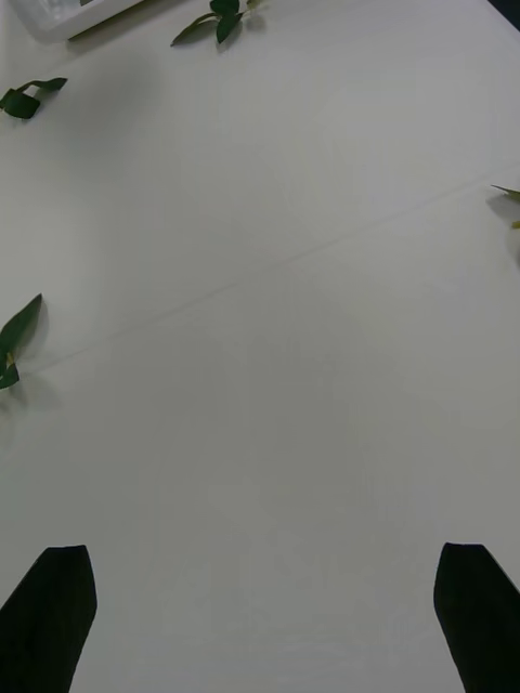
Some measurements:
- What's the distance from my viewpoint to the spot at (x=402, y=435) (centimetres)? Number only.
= 33.1
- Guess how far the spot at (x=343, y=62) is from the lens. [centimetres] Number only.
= 48.9
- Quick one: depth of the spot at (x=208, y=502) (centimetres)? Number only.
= 35.1
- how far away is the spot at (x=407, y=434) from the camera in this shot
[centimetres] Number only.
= 33.0
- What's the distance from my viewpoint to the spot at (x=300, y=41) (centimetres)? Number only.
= 52.0
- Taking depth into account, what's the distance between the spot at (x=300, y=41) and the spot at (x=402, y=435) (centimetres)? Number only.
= 48.9
